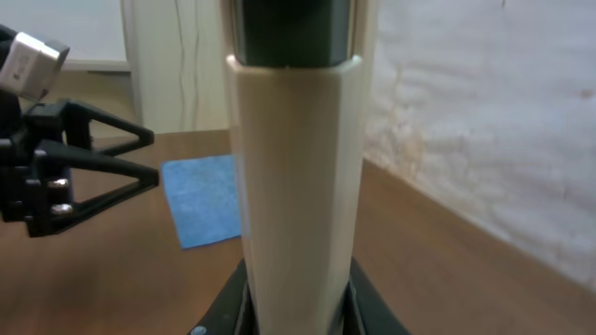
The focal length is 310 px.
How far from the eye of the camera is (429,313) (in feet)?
1.20

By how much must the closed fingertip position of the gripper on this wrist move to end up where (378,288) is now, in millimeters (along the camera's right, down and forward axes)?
(106, 124, 294)

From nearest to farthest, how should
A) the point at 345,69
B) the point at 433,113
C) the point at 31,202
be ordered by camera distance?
1. the point at 345,69
2. the point at 31,202
3. the point at 433,113

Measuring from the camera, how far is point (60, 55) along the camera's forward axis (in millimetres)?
231

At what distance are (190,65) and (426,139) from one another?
1.34m

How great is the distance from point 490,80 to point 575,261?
11.90 inches

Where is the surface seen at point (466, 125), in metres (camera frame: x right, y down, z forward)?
(0.313, -0.082, 0.559)

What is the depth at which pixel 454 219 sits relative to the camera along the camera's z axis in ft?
1.85

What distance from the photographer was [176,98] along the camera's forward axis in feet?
5.27

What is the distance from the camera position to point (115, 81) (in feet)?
4.26

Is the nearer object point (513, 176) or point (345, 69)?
point (345, 69)

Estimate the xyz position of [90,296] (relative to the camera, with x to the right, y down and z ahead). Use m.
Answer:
(-0.232, 0.144, 0.341)

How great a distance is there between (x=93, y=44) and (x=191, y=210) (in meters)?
1.08

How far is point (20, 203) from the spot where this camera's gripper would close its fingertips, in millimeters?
233

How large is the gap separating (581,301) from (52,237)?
28.42 inches

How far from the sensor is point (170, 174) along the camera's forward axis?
2.024ft

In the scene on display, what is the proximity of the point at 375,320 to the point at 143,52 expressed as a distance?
5.436ft

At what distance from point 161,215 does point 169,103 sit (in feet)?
4.15

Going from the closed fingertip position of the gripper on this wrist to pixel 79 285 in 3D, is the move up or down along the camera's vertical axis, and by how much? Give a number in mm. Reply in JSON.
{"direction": "down", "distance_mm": 105}

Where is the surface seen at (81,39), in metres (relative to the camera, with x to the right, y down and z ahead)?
(-0.826, -0.500, 1.164)

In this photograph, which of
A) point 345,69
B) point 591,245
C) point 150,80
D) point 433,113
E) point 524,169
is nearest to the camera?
point 345,69

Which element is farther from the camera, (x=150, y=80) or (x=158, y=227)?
(x=150, y=80)

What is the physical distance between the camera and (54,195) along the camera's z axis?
0.719ft

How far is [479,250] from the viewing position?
0.48 meters

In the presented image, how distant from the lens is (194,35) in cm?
153.4

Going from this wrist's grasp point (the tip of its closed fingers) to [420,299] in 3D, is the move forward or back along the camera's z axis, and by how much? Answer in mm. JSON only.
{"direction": "forward", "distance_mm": 284}
